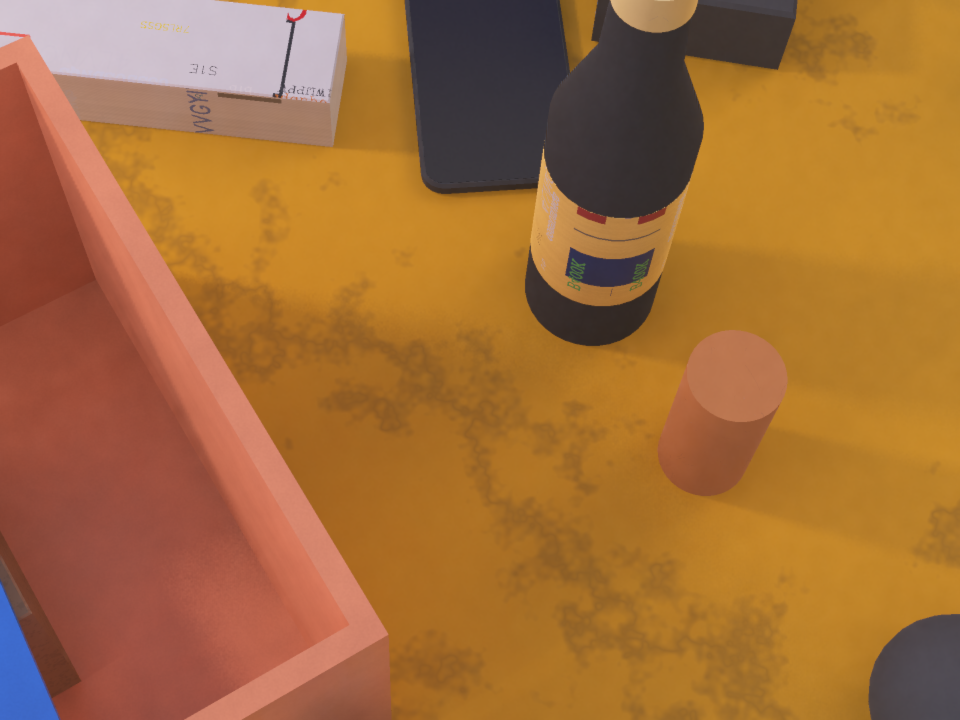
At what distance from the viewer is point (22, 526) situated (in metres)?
0.689

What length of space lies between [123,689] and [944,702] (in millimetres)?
322

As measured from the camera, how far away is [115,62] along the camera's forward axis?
74.7 centimetres

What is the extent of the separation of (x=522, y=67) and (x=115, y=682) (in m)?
0.346

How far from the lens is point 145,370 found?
72.1cm

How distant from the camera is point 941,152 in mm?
791

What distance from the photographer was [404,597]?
0.685m

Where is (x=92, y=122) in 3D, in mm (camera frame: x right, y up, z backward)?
(-185, 113, -778)

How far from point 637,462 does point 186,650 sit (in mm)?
209

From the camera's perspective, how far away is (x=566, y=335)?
734 millimetres

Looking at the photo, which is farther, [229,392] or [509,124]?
[509,124]

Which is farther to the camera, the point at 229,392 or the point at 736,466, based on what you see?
the point at 736,466

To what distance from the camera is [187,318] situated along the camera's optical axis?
548 millimetres

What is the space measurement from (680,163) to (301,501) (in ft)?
0.660

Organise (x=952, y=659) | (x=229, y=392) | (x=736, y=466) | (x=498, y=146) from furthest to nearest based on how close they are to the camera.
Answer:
(x=498, y=146) → (x=736, y=466) → (x=952, y=659) → (x=229, y=392)

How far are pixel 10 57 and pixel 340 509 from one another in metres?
0.233

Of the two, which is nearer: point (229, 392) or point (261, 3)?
point (229, 392)

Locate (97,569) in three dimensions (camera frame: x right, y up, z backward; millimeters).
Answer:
(-160, -88, -682)

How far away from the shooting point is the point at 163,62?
29.47 inches

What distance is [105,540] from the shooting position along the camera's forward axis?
68.7 centimetres

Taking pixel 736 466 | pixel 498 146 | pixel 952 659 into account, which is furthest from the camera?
pixel 498 146

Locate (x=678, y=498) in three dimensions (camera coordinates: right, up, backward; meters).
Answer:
(0.086, -0.060, -0.709)

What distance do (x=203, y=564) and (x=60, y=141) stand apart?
195 millimetres
